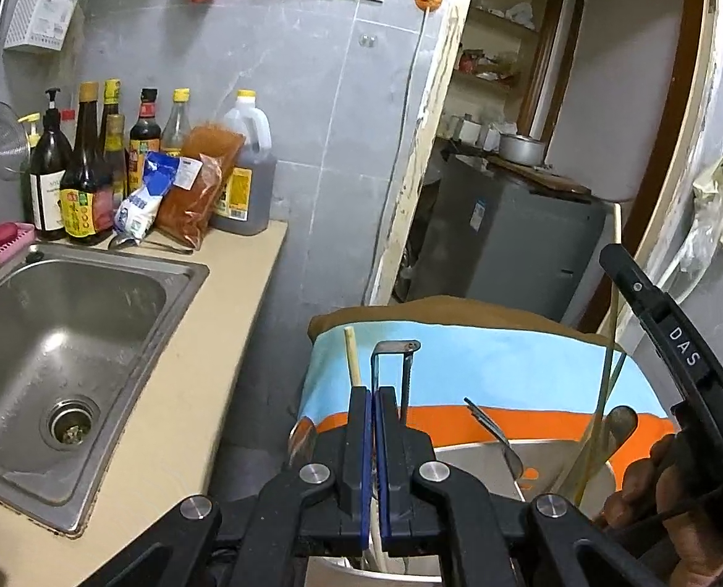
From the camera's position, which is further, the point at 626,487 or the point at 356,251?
the point at 356,251

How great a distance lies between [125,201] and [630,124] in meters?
1.576

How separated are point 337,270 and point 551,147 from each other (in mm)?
1479

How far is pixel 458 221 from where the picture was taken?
1.376 metres

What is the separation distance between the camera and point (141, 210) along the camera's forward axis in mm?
546

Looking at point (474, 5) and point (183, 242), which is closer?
point (183, 242)

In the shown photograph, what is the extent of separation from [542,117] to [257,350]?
179.8 cm

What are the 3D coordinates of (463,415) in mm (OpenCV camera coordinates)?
(104, 124, 365)

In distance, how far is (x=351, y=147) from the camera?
679 millimetres

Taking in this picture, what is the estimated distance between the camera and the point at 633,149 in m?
1.057

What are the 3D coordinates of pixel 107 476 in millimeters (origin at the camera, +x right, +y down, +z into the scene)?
(-204, 145, 228)

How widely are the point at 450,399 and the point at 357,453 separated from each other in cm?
31.9

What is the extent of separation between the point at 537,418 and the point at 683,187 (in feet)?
2.796

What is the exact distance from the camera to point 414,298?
1.777 m

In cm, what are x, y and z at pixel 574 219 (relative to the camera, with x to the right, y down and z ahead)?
(74.7, -26.5, 117.4)

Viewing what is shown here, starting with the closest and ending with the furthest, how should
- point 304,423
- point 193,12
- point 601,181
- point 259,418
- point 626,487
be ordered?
point 626,487 → point 304,423 → point 193,12 → point 259,418 → point 601,181

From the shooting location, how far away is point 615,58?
110.2 cm

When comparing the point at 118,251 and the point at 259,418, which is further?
the point at 259,418

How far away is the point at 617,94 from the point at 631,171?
1.236ft

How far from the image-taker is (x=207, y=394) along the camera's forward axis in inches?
13.24

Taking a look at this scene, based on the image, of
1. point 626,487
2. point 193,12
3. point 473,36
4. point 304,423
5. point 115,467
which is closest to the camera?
point 626,487

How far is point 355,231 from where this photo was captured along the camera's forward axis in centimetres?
76.7

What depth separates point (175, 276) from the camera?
0.494 meters
